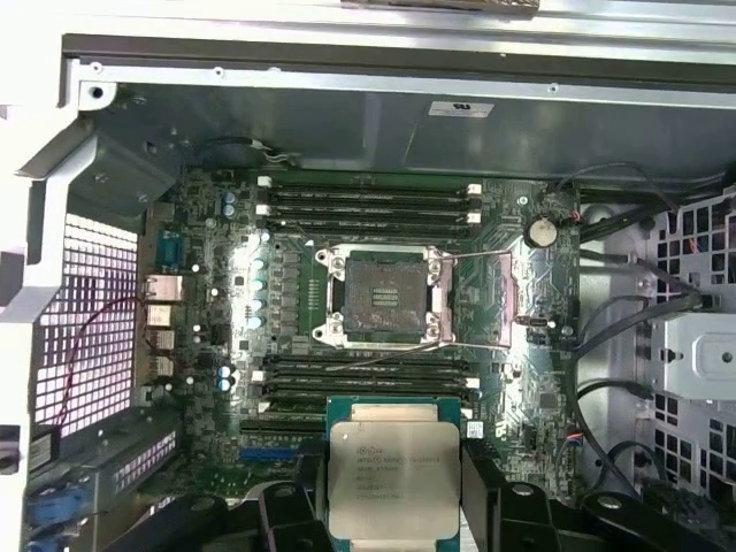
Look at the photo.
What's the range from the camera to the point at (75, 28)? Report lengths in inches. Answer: 7.2
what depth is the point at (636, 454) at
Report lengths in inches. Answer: 13.7
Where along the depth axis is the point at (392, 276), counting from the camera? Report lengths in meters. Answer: 0.332
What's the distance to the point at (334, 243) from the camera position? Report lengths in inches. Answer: 13.2
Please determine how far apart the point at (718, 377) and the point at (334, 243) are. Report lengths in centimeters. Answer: 25.1
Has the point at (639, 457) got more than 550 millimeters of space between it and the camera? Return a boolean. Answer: False
